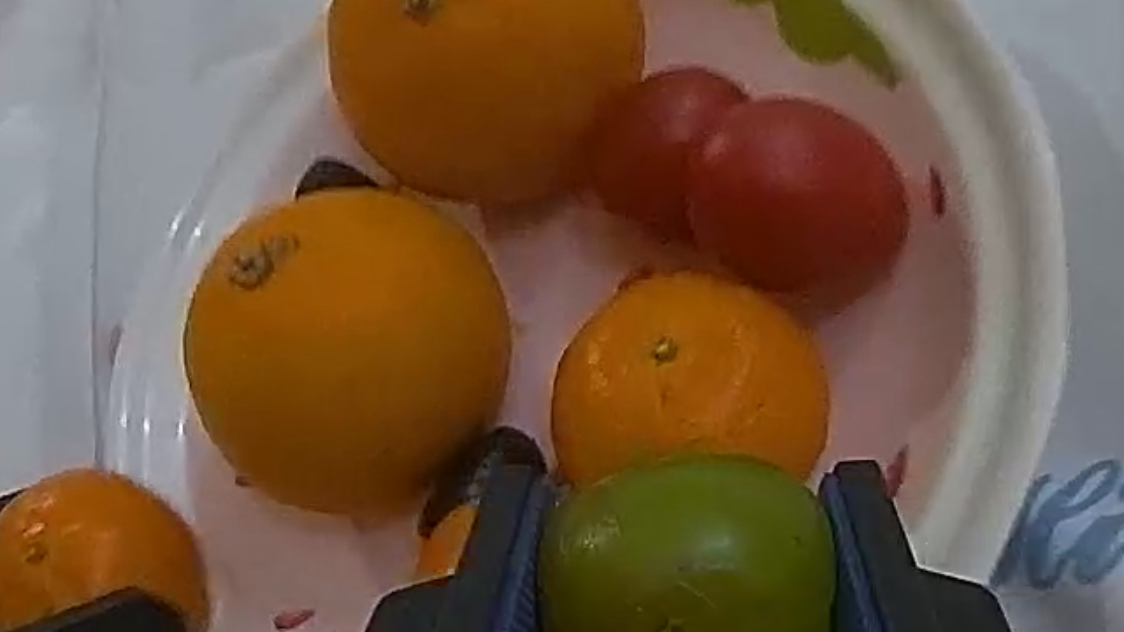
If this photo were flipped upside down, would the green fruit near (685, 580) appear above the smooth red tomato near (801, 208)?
yes
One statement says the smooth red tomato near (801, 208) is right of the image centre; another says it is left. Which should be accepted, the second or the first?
the first
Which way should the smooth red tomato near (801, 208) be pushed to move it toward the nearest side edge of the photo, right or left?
right
